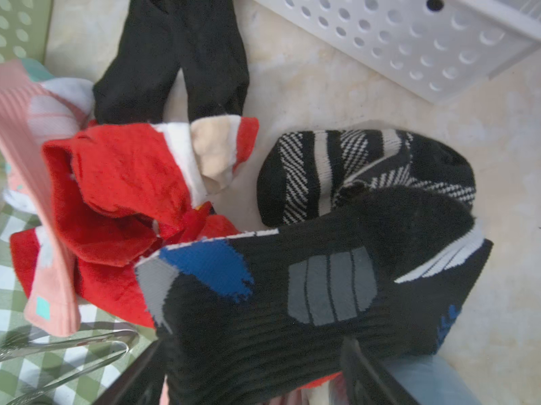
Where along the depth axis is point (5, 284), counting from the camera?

Approximately 21.5 centimeters.

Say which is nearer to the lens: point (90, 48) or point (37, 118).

Point (37, 118) is closer to the camera.

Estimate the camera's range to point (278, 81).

The depth is 19.9 centimeters.

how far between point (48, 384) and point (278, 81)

Approximately 37.4 centimeters.

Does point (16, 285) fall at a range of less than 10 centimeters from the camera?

No.

